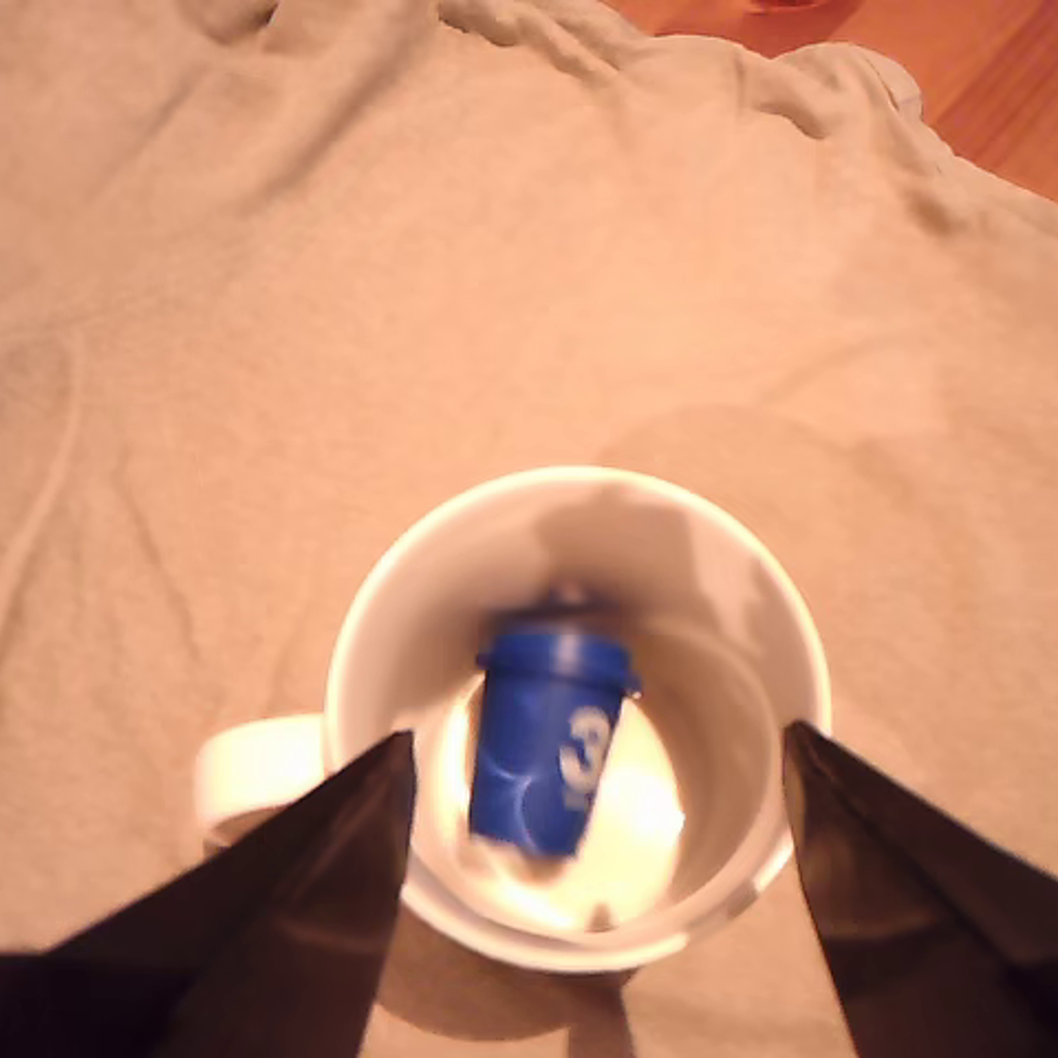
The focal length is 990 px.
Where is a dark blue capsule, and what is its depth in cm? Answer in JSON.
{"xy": [543, 743], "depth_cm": 18.4}
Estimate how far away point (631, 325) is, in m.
0.277
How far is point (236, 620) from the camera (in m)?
0.241
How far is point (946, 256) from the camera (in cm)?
28.8
